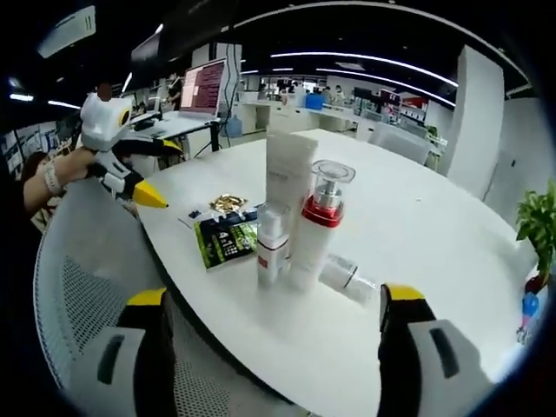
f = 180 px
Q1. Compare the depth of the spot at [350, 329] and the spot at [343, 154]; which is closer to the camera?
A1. the spot at [350, 329]

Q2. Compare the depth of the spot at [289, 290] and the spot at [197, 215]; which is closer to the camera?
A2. the spot at [289, 290]

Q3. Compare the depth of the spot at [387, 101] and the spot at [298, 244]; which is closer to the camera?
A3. the spot at [298, 244]

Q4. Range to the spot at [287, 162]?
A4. 17.0 cm

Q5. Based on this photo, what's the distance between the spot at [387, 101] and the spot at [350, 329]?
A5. 469.5 cm

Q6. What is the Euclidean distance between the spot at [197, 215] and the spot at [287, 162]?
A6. 25.0 cm

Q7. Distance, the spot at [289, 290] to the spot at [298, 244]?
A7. 8.0 cm

